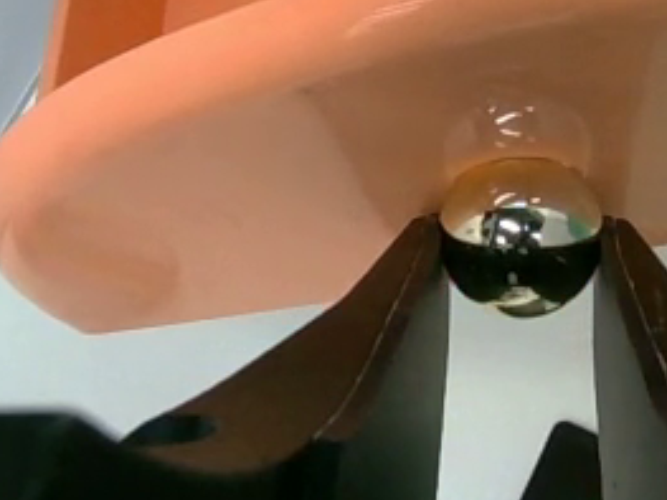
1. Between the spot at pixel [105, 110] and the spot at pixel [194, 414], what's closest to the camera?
The spot at pixel [194, 414].
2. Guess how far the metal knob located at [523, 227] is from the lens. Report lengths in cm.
12.8 cm.
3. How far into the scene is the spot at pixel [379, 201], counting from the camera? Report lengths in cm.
14.5 cm.
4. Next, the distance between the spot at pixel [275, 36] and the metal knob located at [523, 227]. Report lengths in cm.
4.0 cm.
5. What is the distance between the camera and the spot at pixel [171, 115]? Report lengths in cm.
12.7 cm.
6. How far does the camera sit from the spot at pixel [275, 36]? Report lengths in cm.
11.4 cm.
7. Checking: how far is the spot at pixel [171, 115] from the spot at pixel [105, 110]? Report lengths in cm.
1.1 cm.
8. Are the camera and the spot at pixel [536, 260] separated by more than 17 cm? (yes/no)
No.
